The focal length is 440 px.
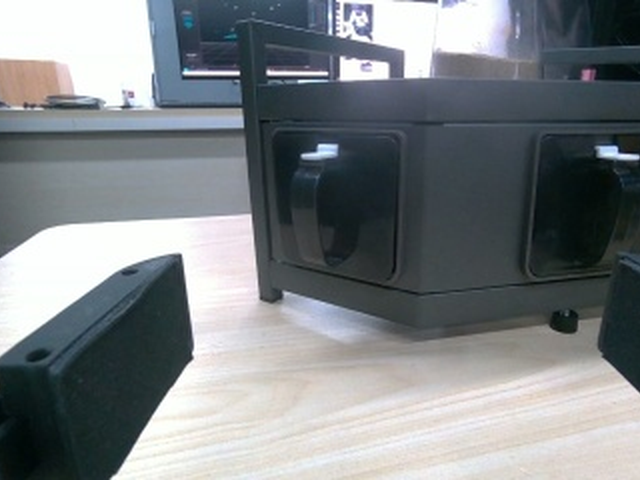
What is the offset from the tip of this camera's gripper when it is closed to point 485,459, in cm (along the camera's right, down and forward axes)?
(4.2, 7.2, 4.0)

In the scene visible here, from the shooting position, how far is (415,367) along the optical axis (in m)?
0.21

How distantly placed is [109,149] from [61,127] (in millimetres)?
149

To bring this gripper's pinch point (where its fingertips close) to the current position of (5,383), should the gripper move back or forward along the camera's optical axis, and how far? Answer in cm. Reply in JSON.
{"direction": "back", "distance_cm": 5.4}

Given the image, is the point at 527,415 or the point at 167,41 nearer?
the point at 527,415

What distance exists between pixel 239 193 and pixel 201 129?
0.831ft

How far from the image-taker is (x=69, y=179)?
4.806 ft

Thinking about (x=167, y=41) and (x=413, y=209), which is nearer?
(x=413, y=209)

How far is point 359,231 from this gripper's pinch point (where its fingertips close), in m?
0.12

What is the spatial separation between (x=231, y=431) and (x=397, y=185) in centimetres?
13.1

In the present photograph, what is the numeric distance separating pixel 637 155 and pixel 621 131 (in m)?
0.01

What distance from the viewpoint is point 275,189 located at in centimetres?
26.2

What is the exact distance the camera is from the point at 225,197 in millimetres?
1603

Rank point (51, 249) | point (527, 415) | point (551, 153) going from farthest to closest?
point (51, 249), point (551, 153), point (527, 415)

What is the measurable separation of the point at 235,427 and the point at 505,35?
0.894 ft

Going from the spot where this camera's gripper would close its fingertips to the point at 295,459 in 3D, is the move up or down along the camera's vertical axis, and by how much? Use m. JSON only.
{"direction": "down", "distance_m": 0.071}

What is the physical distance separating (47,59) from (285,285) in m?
3.94

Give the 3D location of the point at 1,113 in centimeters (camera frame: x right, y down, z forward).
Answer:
(-90.0, -36.0, 129.4)

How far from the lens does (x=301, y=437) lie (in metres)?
0.17

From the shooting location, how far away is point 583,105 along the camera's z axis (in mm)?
213

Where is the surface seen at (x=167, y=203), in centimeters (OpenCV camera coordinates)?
(-53.4, -13.0, 157.0)

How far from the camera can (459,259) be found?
0.718 feet

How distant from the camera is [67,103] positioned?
1.41 metres

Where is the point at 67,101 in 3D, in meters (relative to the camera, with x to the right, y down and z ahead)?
(-0.795, -0.439, 1.427)

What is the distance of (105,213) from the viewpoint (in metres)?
1.53

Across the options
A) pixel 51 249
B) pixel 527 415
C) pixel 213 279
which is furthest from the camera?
pixel 51 249

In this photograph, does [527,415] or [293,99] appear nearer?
[527,415]
